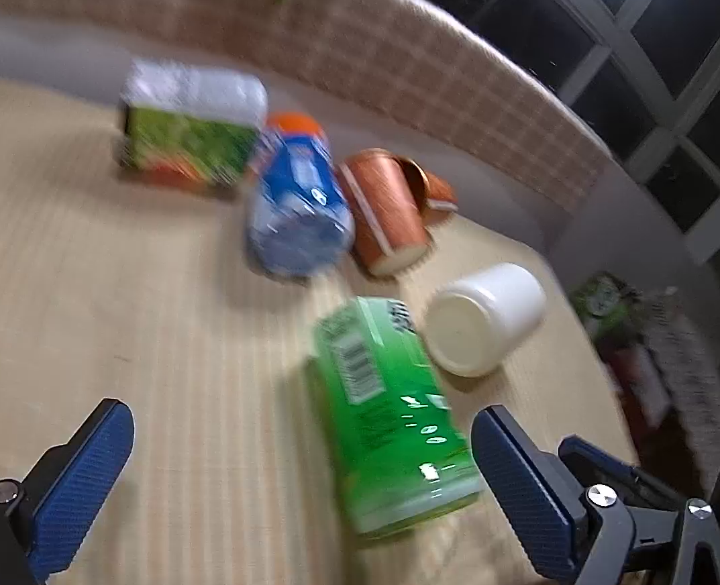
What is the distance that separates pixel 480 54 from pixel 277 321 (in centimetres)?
35.7

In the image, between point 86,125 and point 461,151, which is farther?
point 461,151

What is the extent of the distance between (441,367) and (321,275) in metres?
0.11

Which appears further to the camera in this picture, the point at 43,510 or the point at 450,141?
the point at 450,141

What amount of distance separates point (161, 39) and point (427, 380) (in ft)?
1.17

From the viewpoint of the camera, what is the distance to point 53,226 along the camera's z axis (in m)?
0.19

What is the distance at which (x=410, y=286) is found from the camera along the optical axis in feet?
1.14

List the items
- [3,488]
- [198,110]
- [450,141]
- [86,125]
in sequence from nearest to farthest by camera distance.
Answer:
[3,488]
[198,110]
[86,125]
[450,141]

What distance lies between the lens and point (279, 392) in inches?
8.57

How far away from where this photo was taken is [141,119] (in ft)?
0.70

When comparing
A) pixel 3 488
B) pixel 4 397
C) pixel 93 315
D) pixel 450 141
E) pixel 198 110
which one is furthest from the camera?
pixel 450 141

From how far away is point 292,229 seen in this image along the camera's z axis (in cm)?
23.9

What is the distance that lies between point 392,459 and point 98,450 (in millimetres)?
123

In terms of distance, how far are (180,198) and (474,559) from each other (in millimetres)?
311

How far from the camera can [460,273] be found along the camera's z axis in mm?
415

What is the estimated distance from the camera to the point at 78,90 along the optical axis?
0.30m

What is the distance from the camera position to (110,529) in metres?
0.13

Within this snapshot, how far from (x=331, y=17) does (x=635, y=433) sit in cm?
85.1

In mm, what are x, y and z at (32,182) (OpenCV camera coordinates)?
(-210, -74, 200)

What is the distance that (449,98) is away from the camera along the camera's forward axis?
42.0 centimetres

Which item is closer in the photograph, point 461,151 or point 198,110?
point 198,110

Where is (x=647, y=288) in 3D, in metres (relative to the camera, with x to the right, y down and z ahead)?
(0.819, -0.009, 0.959)

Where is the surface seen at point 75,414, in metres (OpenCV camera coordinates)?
(-0.124, 0.056, 0.146)
